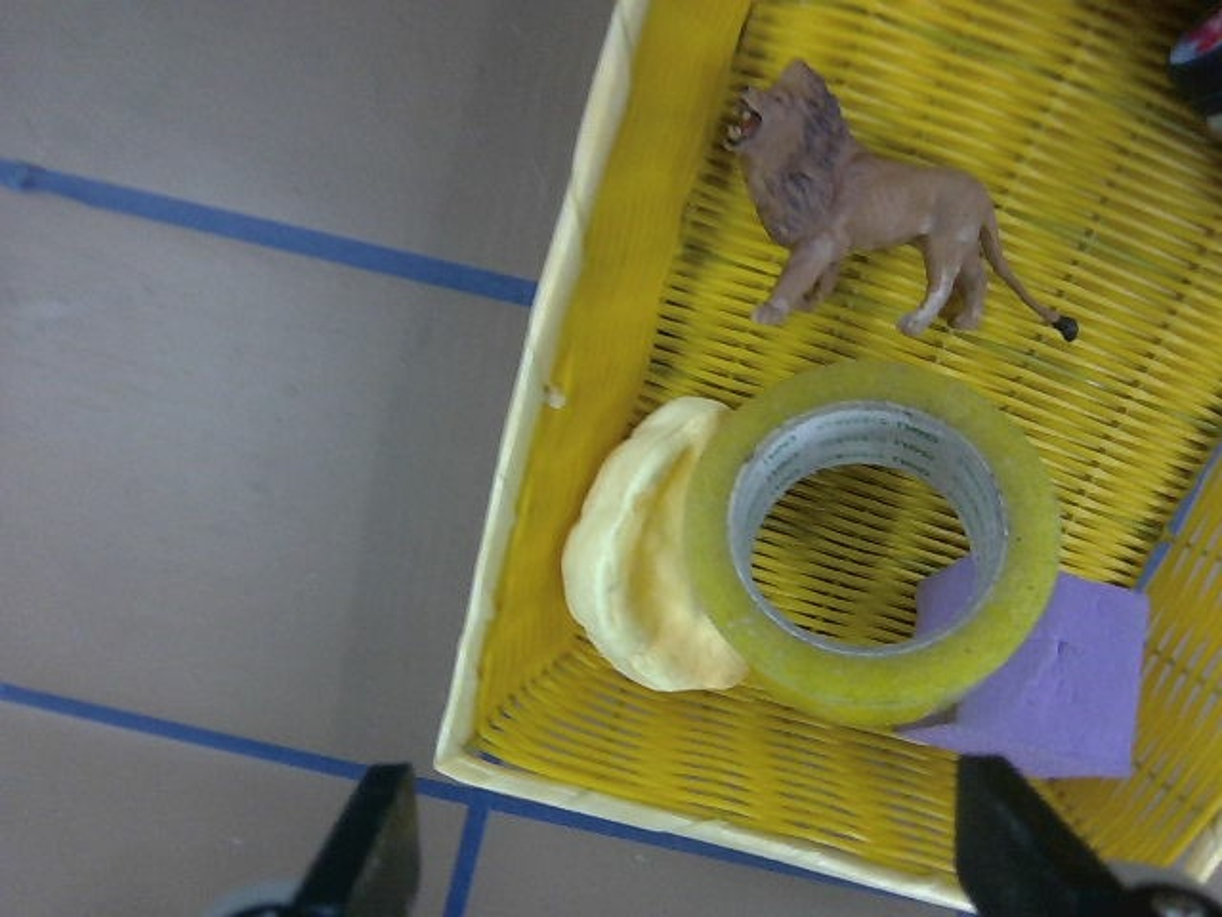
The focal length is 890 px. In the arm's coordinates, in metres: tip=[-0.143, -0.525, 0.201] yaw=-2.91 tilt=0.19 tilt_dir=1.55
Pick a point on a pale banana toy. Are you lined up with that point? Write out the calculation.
Pale banana toy: pixel (631, 597)
Where the gripper would land: (673, 512)
Offset right in the image ~ -0.014 m
Offset up in the image ~ -0.028 m
Image right, in the arm's axes = (cos(yaw), sin(yaw)) = (cos(-2.91), sin(-2.91)) = (-0.973, -0.230)
Image up, in the arm's axes = (-sin(yaw), cos(yaw)) = (0.230, -0.973)
Move = offset right * image right + offset up * image up = -0.014 * (-0.973, -0.230) + (-0.028) * (0.230, -0.973) = (0.007, 0.030) m
New position = tip + move = (-0.143, -0.525) + (0.007, 0.030) = (-0.136, -0.495) m
Distance to move = sqrt(0.007**2 + 0.030**2) = 0.031 m
Lined up (within 0.02 m)? 0.031 >= 0.02, so no
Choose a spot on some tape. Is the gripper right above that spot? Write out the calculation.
Tape: pixel (905, 419)
Where the gripper would land: (673, 512)
Offset right in the image ~ 0.072 m
Offset up in the image ~ 0.034 m
Image right, in the arm's axes = (cos(yaw), sin(yaw)) = (cos(-2.91), sin(-2.91)) = (-0.973, -0.230)
Image up, in the arm's axes = (-sin(yaw), cos(yaw)) = (0.230, -0.973)
Move = offset right * image right + offset up * image up = 0.072 * (-0.973, -0.230) + 0.034 * (0.230, -0.973) = (-0.062, -0.050) m
New position = tip + move = (-0.143, -0.525) + (-0.062, -0.050) = (-0.205, -0.575) m
Distance to move = sqrt((-0.062)**2 + (-0.050)**2) = 0.080 m
Lined up (within 0.02 m)? 0.080 >= 0.02, so no
